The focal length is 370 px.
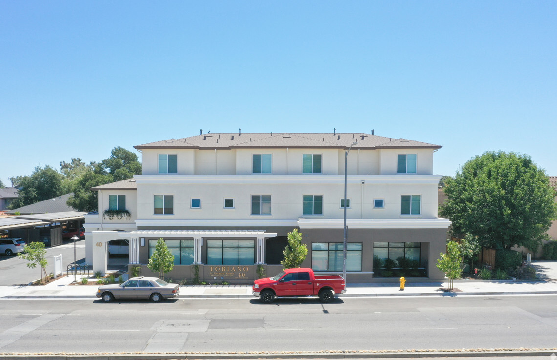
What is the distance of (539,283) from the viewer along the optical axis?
26.9 meters

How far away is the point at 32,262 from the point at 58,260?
928 centimetres

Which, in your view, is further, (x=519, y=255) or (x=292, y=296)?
(x=519, y=255)

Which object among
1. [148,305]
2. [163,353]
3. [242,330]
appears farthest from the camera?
[148,305]

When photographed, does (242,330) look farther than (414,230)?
No

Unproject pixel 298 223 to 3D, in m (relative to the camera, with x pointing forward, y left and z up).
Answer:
(26.53, -1.45, -3.15)

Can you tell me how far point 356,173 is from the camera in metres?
30.0

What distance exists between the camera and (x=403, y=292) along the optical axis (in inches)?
939

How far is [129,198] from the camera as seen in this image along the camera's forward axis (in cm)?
3041

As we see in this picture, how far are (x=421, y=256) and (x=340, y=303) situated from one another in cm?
1060

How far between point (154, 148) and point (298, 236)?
1313 centimetres

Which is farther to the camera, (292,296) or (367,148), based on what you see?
(367,148)

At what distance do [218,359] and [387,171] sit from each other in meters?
20.6

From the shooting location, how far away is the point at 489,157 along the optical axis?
34.7 meters

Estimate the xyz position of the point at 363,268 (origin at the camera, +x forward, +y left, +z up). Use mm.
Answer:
(26438, -6053, -6343)

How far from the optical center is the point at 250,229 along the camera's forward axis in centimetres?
2803

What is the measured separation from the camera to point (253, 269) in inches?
1016

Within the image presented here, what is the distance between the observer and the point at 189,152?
2891 cm

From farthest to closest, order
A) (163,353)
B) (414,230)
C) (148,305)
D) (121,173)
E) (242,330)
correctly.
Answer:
(121,173)
(414,230)
(148,305)
(242,330)
(163,353)

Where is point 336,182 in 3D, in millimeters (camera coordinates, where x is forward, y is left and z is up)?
(28345, -4448, -203)

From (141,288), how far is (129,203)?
1113 cm

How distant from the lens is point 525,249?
35640 millimetres

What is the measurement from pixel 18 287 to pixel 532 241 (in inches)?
1532
